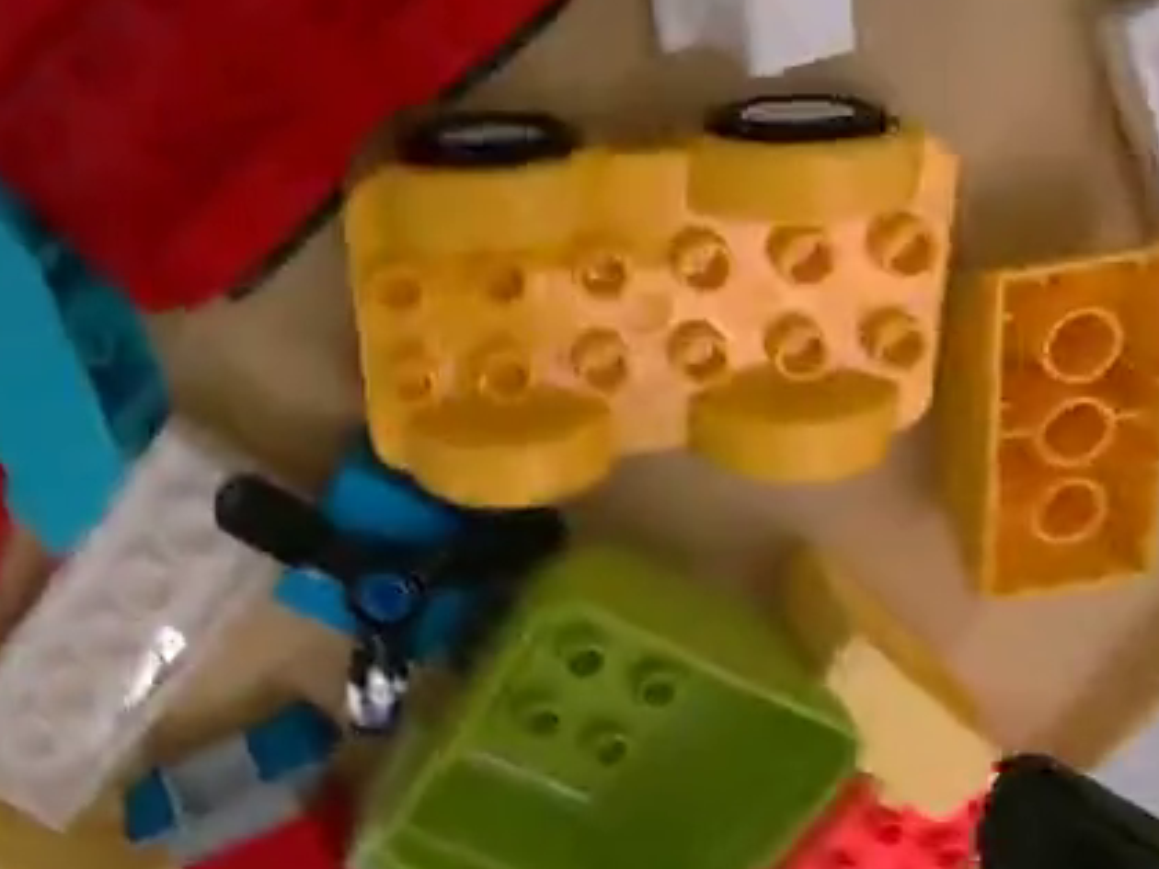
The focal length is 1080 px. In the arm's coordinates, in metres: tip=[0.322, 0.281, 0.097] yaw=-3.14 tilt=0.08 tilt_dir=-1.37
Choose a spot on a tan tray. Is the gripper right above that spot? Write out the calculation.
Tan tray: pixel (978, 48)
Going straight down, the gripper lands at: (474, 449)
Gap right in the image ≈ 0.085 m
Gap up in the image ≈ 0.060 m
Image right, in the arm's axes = (cos(yaw), sin(yaw)) = (cos(-3.14), sin(-3.14)) = (-1.000, -0.002)
Image up, in the arm's axes = (-sin(yaw), cos(yaw)) = (0.002, -1.000)
Move = gap right * image right + gap up * image up = 0.085 * (-1.000, -0.002) + 0.060 * (0.002, -1.000) = (-0.085, -0.060) m
New position = tip + move = (0.322, 0.281) + (-0.085, -0.060) = (0.237, 0.221) m
Distance to move = sqrt((-0.085)^2 + (-0.060)^2) = 0.104 m
Lined up (within 0.02 m)? 0.104 >= 0.02, so no
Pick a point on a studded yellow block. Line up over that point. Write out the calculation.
Studded yellow block: pixel (652, 304)
Going straight down, the gripper lands at: (474, 449)
Gap right in the image ≈ 0.029 m
Gap up in the image ≈ 0.022 m
Image right, in the arm's axes = (cos(yaw), sin(yaw)) = (cos(-3.14), sin(-3.14)) = (-1.000, -0.002)
Image up, in the arm's axes = (-sin(yaw), cos(yaw)) = (0.002, -1.000)
Move = gap right * image right + gap up * image up = 0.029 * (-1.000, -0.002) + 0.022 * (0.002, -1.000) = (-0.029, -0.022) m
New position = tip + move = (0.322, 0.281) + (-0.029, -0.022) = (0.293, 0.259) m
Distance to move = sqrt((-0.029)^2 + (-0.022)^2) = 0.036 m
Lined up already (within 0.02 m)? 0.036 >= 0.02, so no
